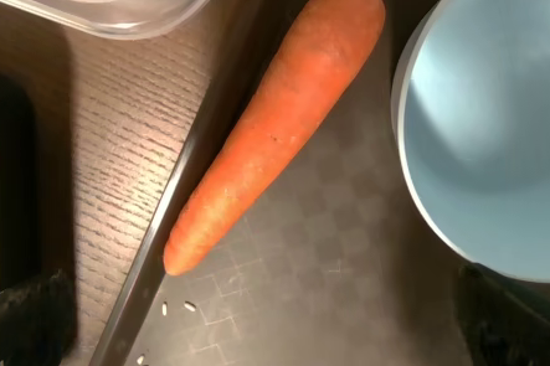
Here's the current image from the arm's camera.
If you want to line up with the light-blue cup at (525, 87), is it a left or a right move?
Right.

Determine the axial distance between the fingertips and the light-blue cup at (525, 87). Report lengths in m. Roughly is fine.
0.09 m.

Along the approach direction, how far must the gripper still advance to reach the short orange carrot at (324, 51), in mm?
67 mm.

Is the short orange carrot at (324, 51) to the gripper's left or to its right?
Right.

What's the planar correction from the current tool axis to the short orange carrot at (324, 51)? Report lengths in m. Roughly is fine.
0.02 m to the right, 0.04 m up.

